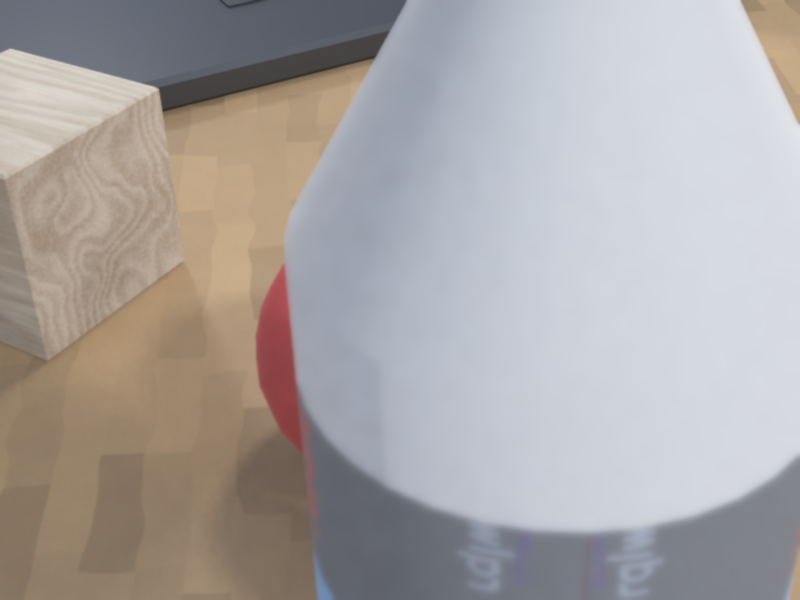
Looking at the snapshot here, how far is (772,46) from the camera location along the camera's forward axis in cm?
45.9

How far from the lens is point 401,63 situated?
12.6 cm

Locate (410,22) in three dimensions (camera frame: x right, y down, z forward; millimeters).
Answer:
(1, -27, 127)

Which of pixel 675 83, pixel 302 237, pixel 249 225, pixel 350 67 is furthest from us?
pixel 350 67

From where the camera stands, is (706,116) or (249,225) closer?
(706,116)

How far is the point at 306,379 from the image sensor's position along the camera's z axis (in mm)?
142

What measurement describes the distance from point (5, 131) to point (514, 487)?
0.217 meters

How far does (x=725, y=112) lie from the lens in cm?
12.0

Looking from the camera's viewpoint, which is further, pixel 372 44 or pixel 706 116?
pixel 372 44

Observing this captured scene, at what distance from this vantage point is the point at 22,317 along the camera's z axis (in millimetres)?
314

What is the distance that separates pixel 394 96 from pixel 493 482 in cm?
3.9

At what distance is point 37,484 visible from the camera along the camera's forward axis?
0.282 meters

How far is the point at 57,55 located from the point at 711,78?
362 millimetres

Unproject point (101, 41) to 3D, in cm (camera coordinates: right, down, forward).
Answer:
(-10.5, -9.1, 45.2)

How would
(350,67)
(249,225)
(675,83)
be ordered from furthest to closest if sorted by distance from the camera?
(350,67) → (249,225) → (675,83)

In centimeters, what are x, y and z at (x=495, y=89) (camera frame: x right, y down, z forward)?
(0.9, -1.9, 11.8)

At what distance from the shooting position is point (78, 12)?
0.476 metres

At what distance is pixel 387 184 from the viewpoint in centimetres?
12.5

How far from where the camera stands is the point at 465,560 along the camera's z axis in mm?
133

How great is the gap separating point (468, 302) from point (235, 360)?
203 mm

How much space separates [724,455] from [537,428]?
0.020 m

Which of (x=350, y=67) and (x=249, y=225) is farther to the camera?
(x=350, y=67)

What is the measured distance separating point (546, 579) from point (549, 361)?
0.088ft
